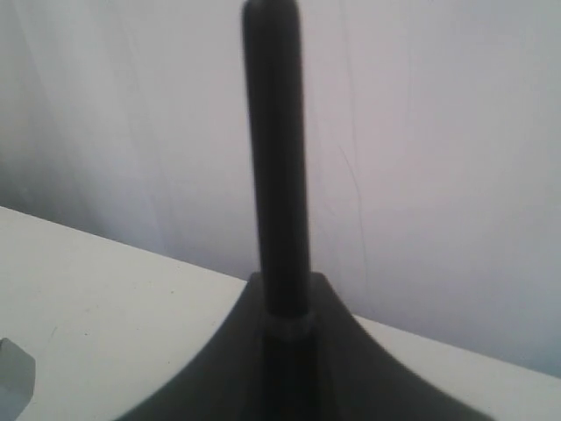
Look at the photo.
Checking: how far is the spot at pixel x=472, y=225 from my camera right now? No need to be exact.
About 40 centimeters
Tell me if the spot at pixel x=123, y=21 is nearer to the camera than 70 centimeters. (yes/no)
Yes
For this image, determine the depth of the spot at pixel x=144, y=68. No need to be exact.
About 56 centimeters
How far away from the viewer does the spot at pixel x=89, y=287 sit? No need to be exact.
About 50 centimeters
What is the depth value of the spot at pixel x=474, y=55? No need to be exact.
About 34 centimeters
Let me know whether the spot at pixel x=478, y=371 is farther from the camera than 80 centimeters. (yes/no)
No
